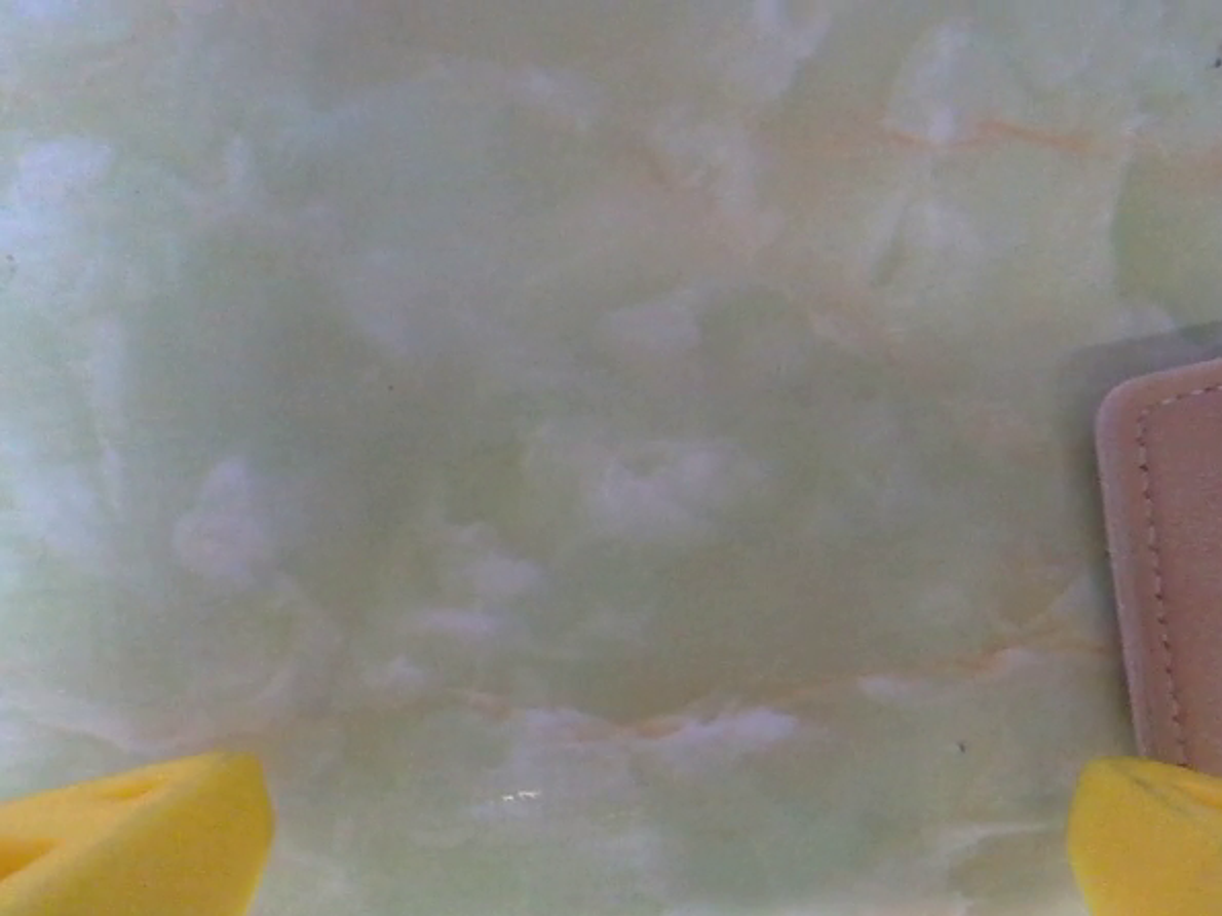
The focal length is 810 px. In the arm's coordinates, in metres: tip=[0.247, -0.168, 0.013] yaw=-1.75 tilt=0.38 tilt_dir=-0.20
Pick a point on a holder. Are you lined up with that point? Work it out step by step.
Holder: at (1200, 576)
Going straight down, the gripper lands at: (666, 737)
Error right in the picture ≈ 0.062 m
Error up in the picture ≈ 0.020 m
Picture right, in the arm's axes = (cos(yaw), sin(yaw)) = (cos(-1.75), sin(-1.75)) = (-0.178, -0.984)
Picture up, in the arm's axes = (-sin(yaw), cos(yaw)) = (0.984, -0.178)
Move = error right × picture right + error up × picture up = 0.062 × (-0.178, -0.984) + 0.020 × (0.984, -0.178) = (0.009, -0.065) m
Target = tip + move = (0.247, -0.168) + (0.009, -0.065) = (0.256, -0.233) m
Distance to move = √(0.009² + (-0.065)²) = 0.066 m
Lined up (within 0.02 m)? 0.066 ≥ 0.02, so no
